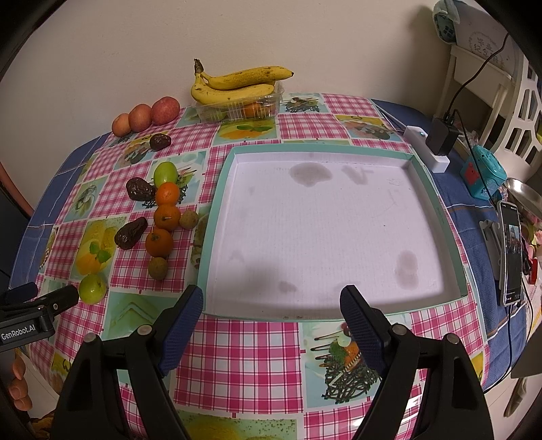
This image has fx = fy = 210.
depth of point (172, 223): 0.23 m.
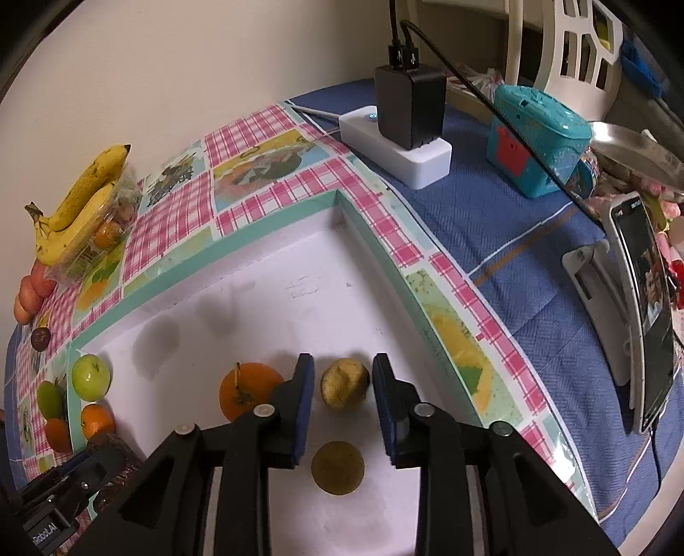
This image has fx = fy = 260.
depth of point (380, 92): 0.15 m.
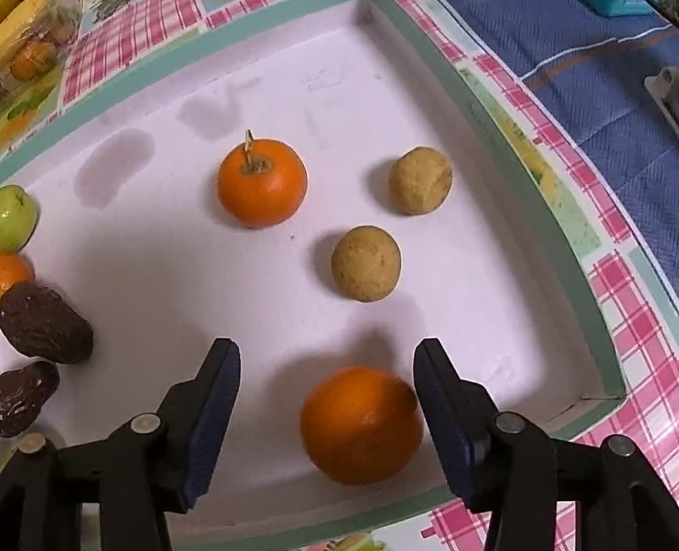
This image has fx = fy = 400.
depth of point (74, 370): 0.16 m.
